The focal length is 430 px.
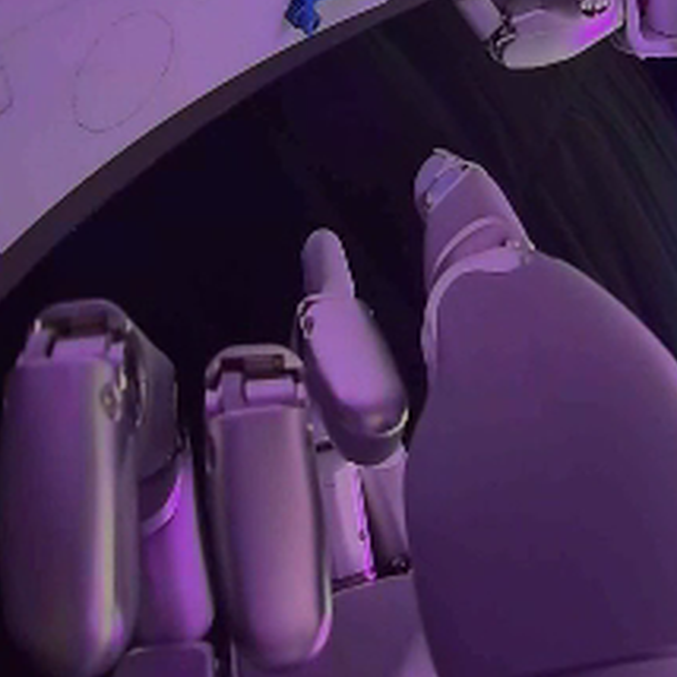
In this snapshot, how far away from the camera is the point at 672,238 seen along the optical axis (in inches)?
59.98

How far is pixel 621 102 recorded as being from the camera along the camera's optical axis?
1.571 metres

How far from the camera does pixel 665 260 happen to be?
142.6 cm

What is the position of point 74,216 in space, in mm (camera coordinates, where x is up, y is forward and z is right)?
(63, 268, -184)

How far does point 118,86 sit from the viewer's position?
0.713 ft

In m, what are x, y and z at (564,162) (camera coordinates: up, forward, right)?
(0.444, 1.148, 0.685)

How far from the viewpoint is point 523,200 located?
97.6cm

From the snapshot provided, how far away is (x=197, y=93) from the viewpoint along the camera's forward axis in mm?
285

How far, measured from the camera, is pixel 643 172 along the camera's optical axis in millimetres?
1512

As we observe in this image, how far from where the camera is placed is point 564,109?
4.040 ft

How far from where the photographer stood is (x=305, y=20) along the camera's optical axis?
0.951ft

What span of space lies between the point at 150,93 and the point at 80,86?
0.056 meters

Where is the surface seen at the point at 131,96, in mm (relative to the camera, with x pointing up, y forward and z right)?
(111, 231, -129)
